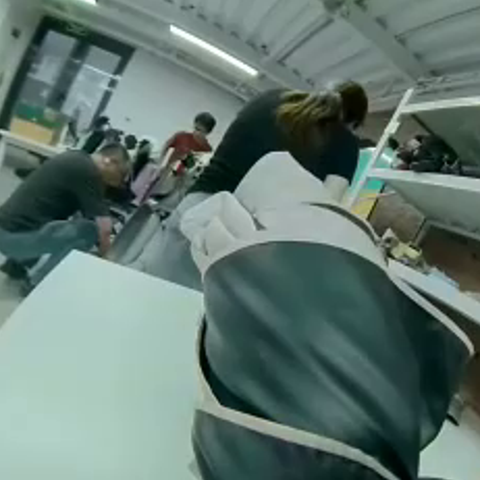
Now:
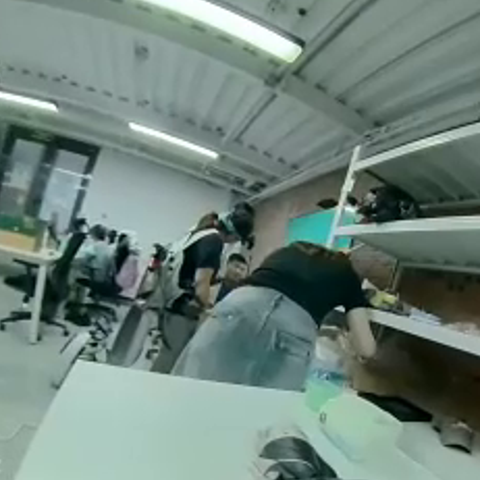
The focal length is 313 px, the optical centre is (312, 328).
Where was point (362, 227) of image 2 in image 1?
[398, 173]
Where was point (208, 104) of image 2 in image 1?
[258, 19]
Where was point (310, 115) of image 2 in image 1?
[365, 48]
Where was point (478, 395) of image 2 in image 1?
[476, 371]
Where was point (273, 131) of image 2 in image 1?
[321, 59]
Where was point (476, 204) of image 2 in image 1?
out of view
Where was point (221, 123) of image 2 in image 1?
[267, 41]
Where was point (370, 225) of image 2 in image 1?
[408, 172]
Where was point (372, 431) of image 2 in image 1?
hidden
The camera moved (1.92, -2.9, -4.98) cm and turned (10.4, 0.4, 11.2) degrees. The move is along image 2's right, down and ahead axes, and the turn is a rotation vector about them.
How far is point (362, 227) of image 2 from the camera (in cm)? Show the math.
Match in image 1: (398, 173)
Lens distortion: too large to triangulate
Depth by eye ≈ 157.3 cm
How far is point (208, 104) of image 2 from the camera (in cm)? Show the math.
Match in image 1: (258, 19)
Lens distortion: too large to triangulate
Depth by eye ≈ 316.6 cm
